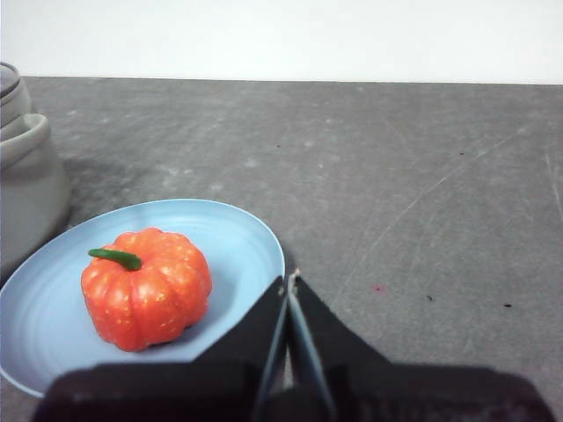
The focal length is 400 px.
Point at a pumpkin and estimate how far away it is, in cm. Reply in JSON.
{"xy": [144, 288], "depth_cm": 23.5}
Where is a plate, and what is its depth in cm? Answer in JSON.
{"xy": [238, 242], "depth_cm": 34.1}
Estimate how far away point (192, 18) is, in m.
0.722
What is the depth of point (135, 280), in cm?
23.9
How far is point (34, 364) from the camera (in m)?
0.248
